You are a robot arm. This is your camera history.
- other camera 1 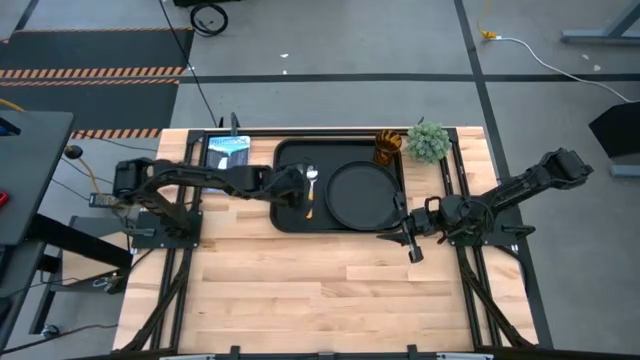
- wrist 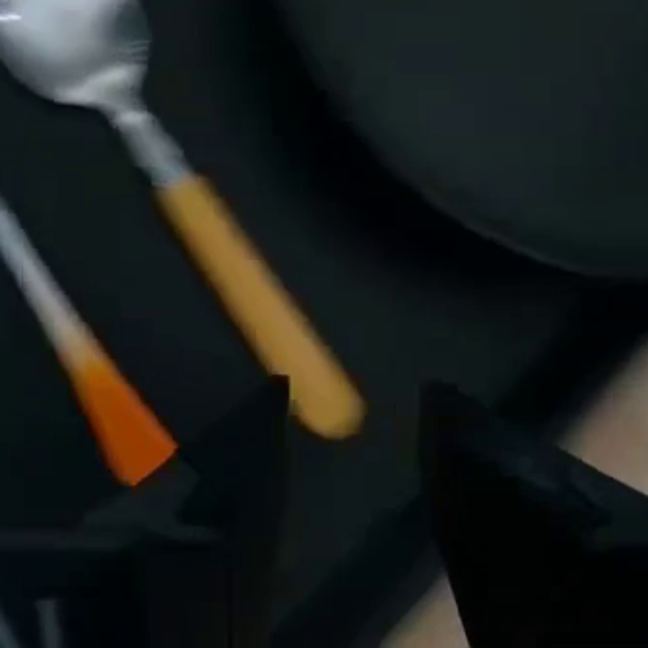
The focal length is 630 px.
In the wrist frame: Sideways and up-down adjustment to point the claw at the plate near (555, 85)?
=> 0.086 m right, 0.052 m up
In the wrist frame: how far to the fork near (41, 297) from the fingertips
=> Approx. 0.112 m
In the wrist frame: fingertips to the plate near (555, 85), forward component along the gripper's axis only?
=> Approx. 0.162 m
